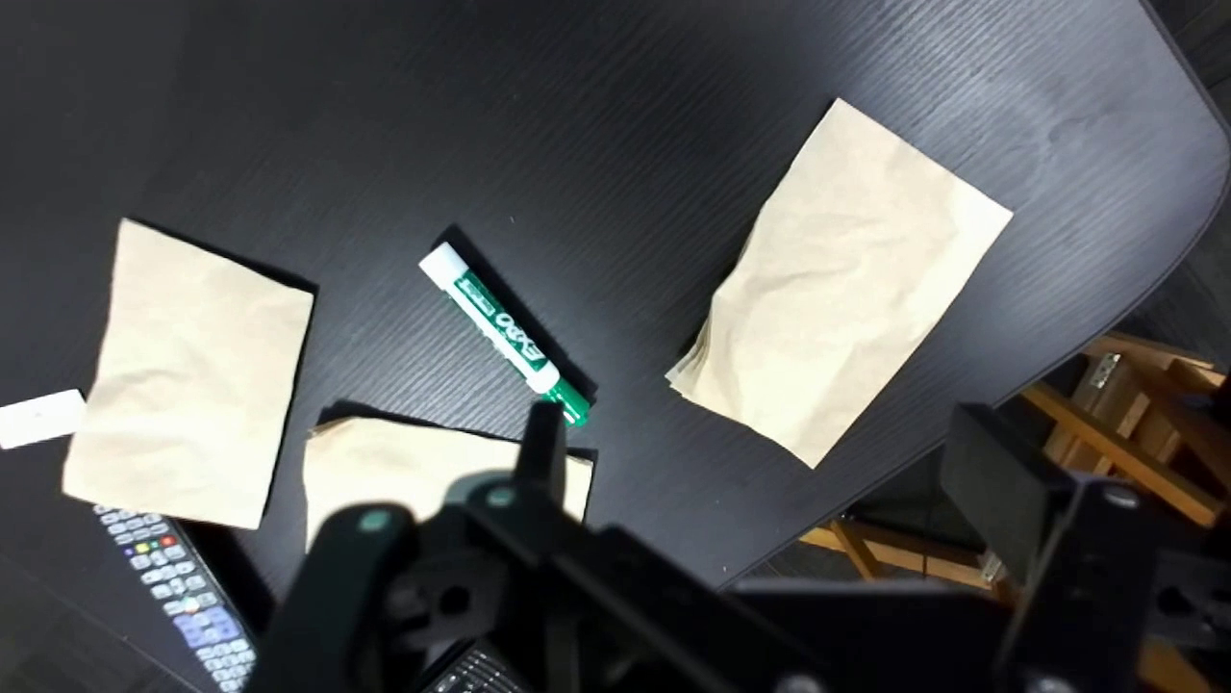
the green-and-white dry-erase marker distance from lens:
35.5 cm.
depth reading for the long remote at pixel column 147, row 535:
43.2 cm.
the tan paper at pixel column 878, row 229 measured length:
16.1 cm.
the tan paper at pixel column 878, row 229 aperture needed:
10.6 cm.
